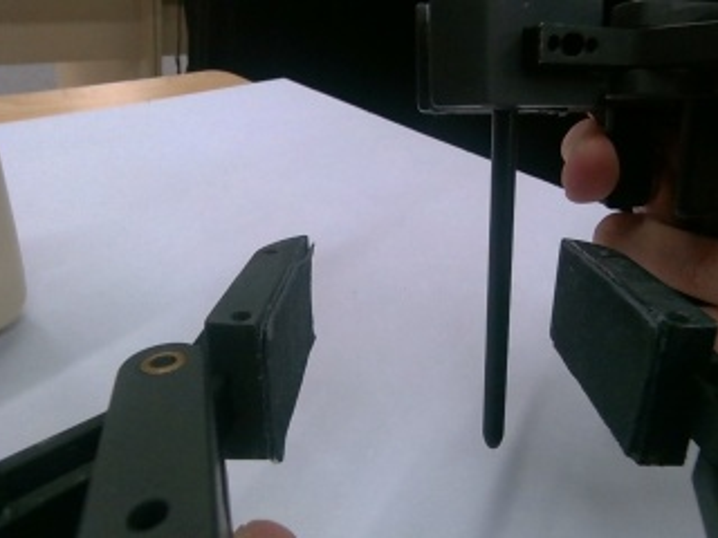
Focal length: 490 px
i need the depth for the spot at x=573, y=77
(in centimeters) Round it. 11 cm
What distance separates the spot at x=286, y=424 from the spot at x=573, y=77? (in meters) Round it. 0.10 m
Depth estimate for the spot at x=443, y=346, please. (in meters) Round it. 0.26 m
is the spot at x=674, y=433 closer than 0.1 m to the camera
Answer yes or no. Yes
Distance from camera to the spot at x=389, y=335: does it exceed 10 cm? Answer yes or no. Yes
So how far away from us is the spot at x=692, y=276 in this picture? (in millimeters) 143 mm
